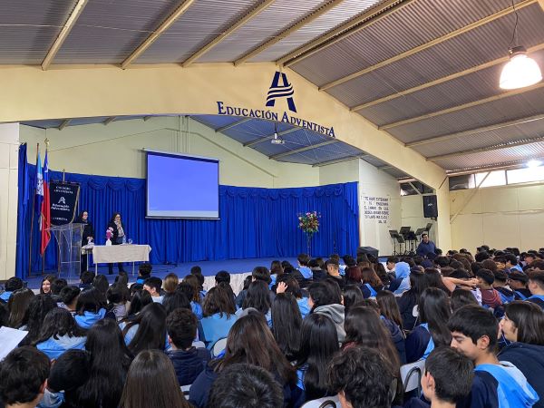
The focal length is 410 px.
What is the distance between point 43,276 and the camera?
26.7ft

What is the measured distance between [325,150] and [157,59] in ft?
24.3

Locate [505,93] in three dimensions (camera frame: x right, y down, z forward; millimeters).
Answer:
(4946, -2334, 8734)

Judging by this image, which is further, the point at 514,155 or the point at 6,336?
the point at 514,155

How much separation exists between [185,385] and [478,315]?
1.39 metres

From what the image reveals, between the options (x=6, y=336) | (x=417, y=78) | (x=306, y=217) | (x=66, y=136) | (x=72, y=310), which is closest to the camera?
(x=6, y=336)

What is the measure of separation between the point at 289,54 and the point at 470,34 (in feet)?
11.0

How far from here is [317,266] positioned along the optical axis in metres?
6.04

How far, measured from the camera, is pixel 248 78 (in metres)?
8.32

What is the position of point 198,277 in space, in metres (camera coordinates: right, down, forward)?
(-0.84, 0.84, 4.70)

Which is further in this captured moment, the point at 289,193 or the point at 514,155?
the point at 289,193

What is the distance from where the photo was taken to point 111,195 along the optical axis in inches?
436

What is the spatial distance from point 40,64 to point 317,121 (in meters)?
5.61

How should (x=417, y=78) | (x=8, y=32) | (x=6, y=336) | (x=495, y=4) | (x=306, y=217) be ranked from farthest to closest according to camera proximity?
(x=306, y=217), (x=417, y=78), (x=495, y=4), (x=8, y=32), (x=6, y=336)

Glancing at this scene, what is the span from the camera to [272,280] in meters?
5.32

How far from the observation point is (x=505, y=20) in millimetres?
6793

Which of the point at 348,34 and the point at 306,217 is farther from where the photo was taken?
the point at 306,217

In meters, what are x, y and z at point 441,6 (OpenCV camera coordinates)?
(2.73, -3.18, 6.65)

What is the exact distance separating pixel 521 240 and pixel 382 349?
485 inches

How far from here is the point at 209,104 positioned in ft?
25.5

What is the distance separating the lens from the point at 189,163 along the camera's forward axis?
39.4ft

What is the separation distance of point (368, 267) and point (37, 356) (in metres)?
3.85

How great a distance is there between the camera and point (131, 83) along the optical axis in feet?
22.7
